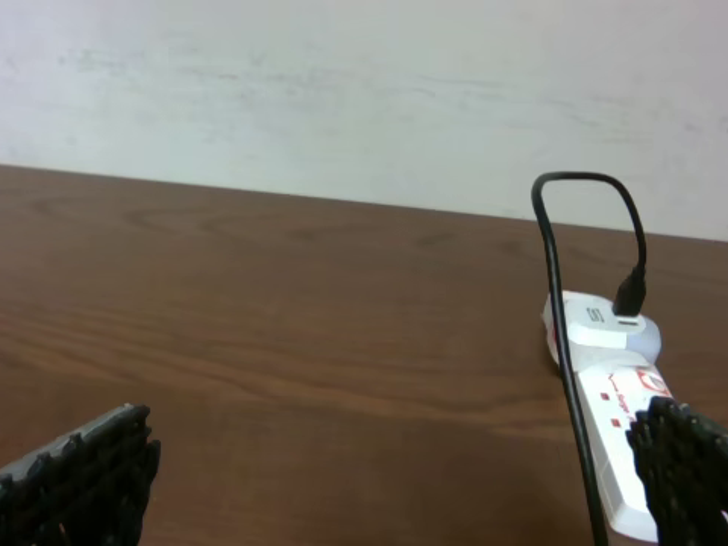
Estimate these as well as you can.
What's the distance from my viewpoint to the spot at 161,249?
1) 200.9 inches
2) 92.3 inches
3) 42.4 inches
4) 19.5 inches
4
What's the distance from my viewpoint to the spot at 445,62?
1) 20.8 inches
2) 14.7 inches
1
What's the distance from my viewpoint to the spot at 589,358?
1) 12.6 inches
2) 8.0 inches
1
What's the distance from my viewpoint to the spot at 257,122?
1) 23.2 inches
2) 16.3 inches
1
What's the distance from my viewpoint to the spot at 61,257?
1) 18.6 inches
2) 11.7 inches
3) 7.3 inches
1
What's the distance from my viewpoint to the spot at 282,105?
1) 44.4 inches
2) 87.1 inches
3) 170.8 inches
4) 22.6 inches
4
Can you tell how far the spot at 615,290 is from the camera?
1) 4.5 inches
2) 35.6 inches
3) 9.0 inches
4) 17.9 inches
4
Say how far the spot at 615,290 is from the spot at 61,257.
1) 40.8 inches
2) 80.6 inches
3) 20.6 inches
3
